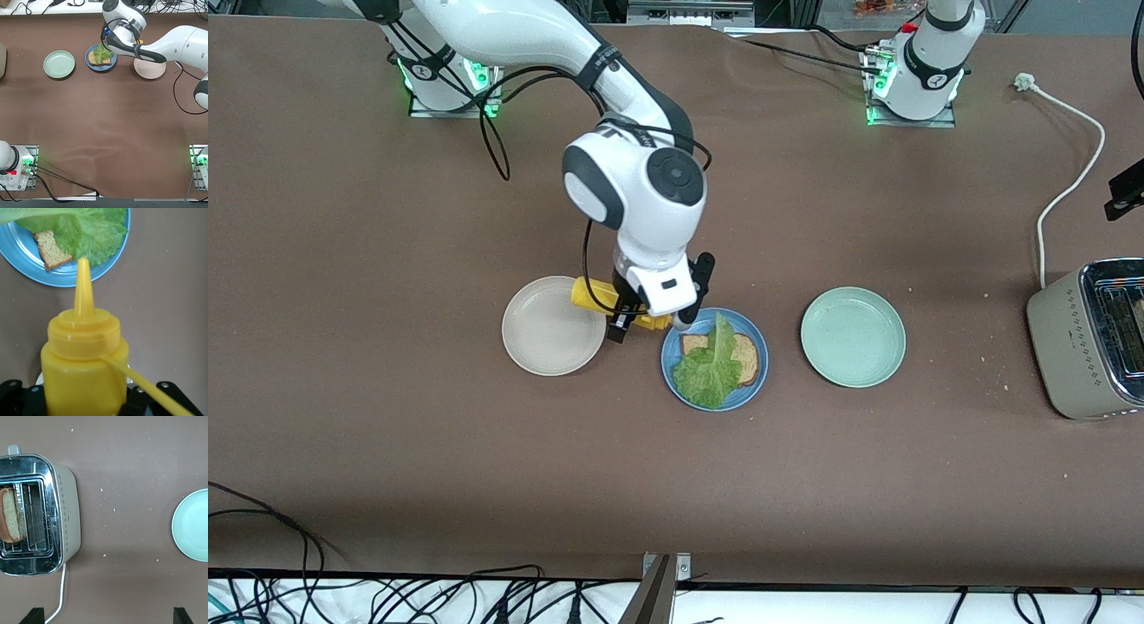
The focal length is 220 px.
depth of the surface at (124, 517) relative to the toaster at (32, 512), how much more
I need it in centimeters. The surface at (124, 517) sits 12.1 cm further back.
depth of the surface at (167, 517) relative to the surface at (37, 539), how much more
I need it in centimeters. The surface at (167, 517) sits 11.7 cm further back.
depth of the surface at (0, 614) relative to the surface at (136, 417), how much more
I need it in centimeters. The surface at (0, 614) sits 10.5 cm further back.
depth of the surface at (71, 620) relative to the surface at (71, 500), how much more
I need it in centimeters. The surface at (71, 620) sits 11.2 cm further back.
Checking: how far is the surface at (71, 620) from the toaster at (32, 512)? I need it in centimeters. It comes to 36.7 cm.
